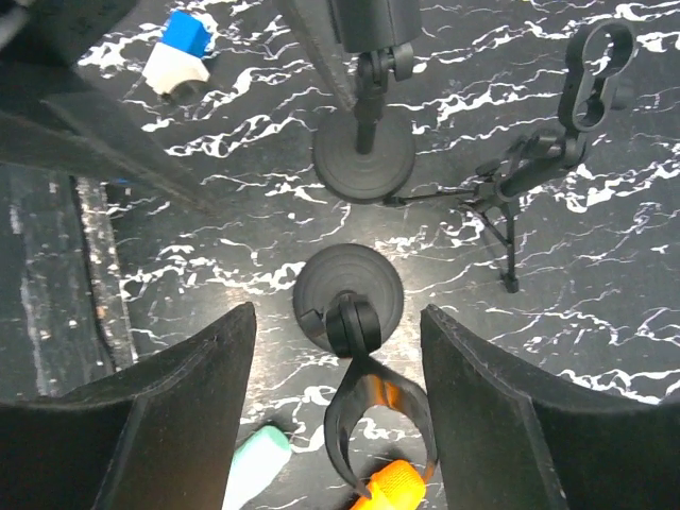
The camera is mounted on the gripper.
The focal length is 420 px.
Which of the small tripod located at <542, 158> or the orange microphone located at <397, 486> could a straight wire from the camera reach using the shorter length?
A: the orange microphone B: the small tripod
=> B
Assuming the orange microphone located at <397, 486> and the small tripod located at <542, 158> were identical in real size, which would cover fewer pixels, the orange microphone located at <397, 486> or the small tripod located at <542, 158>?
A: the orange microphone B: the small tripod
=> A
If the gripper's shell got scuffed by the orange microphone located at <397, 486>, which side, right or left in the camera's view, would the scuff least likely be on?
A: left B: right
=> A
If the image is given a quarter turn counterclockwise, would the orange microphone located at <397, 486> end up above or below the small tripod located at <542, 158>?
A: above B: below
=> B
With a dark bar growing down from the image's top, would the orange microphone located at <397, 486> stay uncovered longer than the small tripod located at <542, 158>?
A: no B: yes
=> B
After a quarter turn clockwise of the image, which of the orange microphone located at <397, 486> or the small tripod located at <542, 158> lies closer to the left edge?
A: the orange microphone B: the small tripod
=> A
